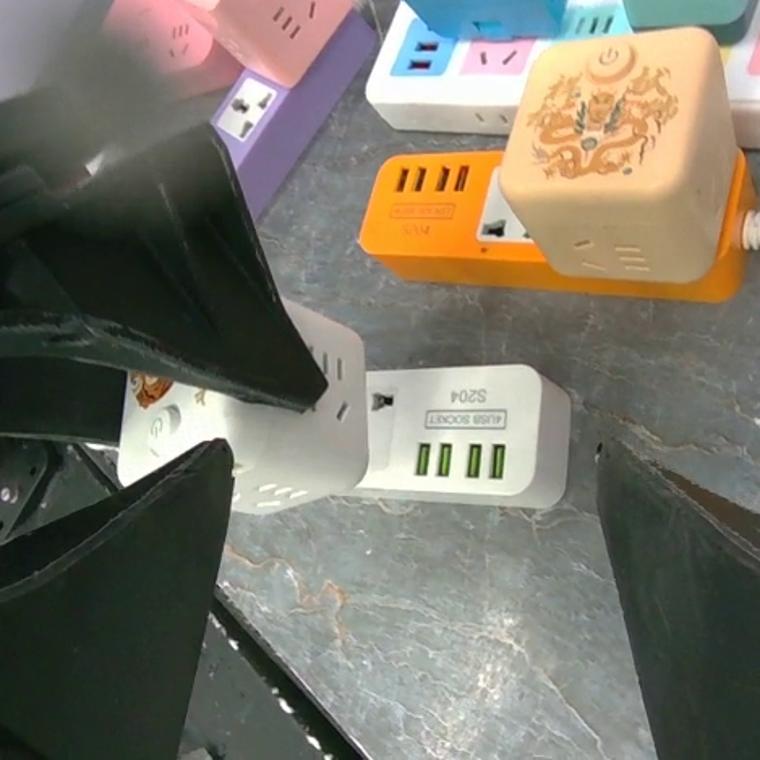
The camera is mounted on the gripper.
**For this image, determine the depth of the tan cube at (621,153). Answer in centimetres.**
19.2 centimetres or so.

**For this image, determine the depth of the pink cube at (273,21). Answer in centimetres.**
34.7 centimetres or so.

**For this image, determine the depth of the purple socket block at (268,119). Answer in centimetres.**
38.2 centimetres or so.

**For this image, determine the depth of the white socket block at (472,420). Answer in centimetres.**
26.1 centimetres or so.

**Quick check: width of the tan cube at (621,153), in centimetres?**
About 7.3 centimetres across.

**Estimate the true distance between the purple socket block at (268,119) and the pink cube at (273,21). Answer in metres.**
My estimate is 0.051 metres.

